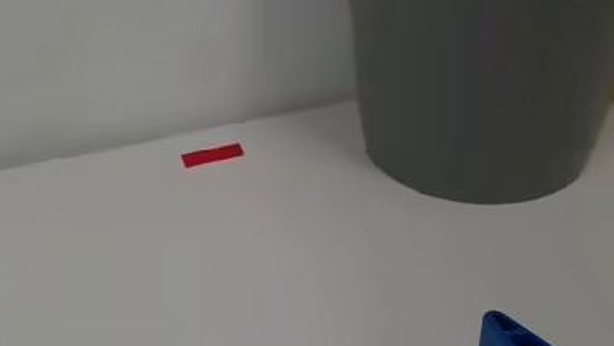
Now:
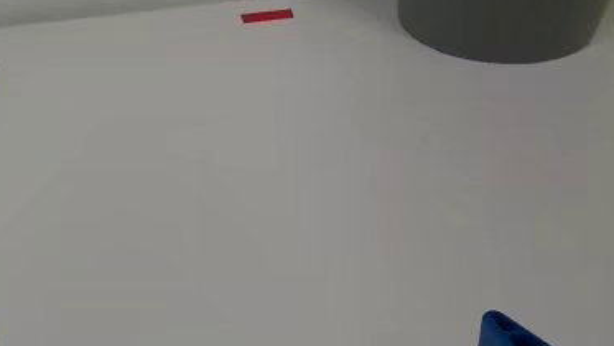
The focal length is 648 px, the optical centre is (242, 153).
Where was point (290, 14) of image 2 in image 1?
[239, 150]
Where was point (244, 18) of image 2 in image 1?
[186, 160]
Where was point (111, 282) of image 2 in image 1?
out of view
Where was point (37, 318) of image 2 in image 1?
out of view
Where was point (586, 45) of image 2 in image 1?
[582, 169]
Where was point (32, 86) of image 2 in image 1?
out of view
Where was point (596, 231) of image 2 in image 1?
out of view
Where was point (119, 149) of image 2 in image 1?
out of view
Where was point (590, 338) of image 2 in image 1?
out of view
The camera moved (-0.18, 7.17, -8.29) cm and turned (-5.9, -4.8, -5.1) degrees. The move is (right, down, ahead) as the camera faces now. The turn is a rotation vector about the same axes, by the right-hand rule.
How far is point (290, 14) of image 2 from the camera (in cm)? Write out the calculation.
Match in image 1: (239, 150)
Lens distortion: small
Corrected for the turn = (239, 150) rotated by (5.9, 4.8, 5.1) degrees = (297, 85)
Disparity in y = 85 - 14 = 71 px
Pixels from centre = 85 - 153 = -68 px
Depth = (focal length × move down - pixels from centre × move ahead) / disparity = (648 × 7.17 - (-68) × (-8.29)) / 71 = (4646.16 - 563.72) / 71 = 4082.44 / 71 = 57.5 cm
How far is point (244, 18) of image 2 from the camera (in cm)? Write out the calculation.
Match in image 1: (186, 160)
Lens distortion: small
Corrected for the turn = (186, 160) rotated by (5.9, 4.8, 5.1) degrees = (243, 91)
Disparity in y = 91 - 18 = 73 px
Pixels from centre = 91 - 153 = -62 px
Depth = (focal length × move down - pixels from centre × move ahead) / disparity = (648 × 7.17 - (-62) × (-8.29)) / 73 = (4646.16 - 513.98) / 73 = 4132.18 / 73 = 56.6 cm
